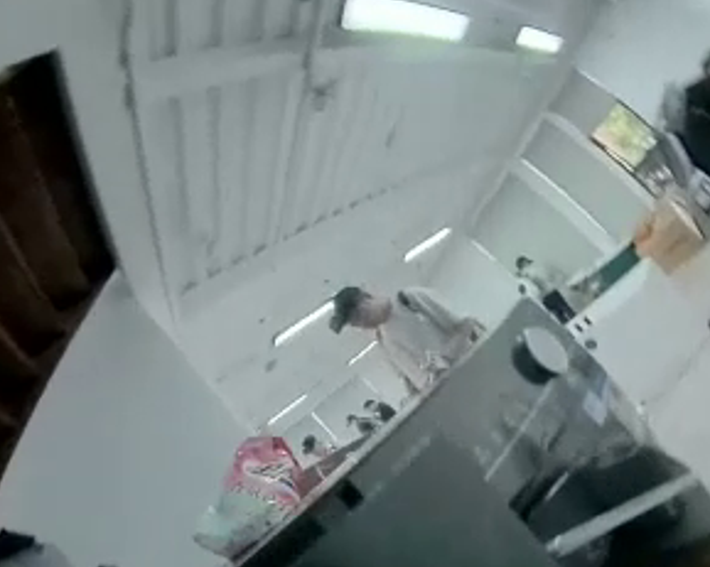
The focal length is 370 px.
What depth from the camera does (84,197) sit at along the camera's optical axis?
1.646 metres

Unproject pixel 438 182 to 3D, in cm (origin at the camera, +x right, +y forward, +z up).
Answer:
(112.5, 523.2, 137.7)

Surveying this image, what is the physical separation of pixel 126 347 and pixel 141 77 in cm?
134.3

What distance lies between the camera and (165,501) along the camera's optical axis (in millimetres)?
1386

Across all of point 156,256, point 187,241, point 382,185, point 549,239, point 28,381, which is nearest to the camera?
point 28,381

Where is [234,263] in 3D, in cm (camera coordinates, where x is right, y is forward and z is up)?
(-102.0, 316.1, 19.7)

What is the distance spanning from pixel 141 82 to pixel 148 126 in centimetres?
21.0

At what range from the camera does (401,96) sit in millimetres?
3358

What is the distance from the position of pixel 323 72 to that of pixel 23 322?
6.746 feet

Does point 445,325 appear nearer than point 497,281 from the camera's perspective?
Yes

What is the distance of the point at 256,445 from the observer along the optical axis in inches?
25.65

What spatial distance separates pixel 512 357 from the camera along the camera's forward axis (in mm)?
419

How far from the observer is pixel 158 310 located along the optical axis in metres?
2.360

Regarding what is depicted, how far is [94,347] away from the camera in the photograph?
5.647ft

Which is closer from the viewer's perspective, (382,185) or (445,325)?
(445,325)

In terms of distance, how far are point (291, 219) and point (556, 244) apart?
469.7 centimetres

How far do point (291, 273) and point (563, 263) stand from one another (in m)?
4.654

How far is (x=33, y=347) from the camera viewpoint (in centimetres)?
148.0

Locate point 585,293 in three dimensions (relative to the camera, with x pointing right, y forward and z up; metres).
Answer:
(3.578, 5.557, 0.012)

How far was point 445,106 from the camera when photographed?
402.5 cm

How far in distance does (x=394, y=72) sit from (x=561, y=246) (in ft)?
14.379

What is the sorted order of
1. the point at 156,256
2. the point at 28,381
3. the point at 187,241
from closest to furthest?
the point at 28,381
the point at 156,256
the point at 187,241

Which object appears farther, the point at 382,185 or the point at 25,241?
the point at 382,185
